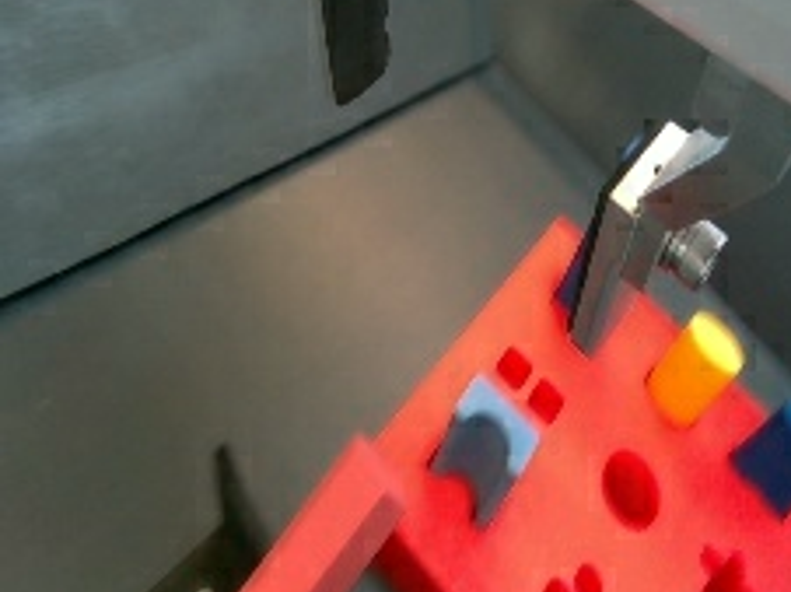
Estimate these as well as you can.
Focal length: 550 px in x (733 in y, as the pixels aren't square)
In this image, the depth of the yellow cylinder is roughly 325 millimeters.
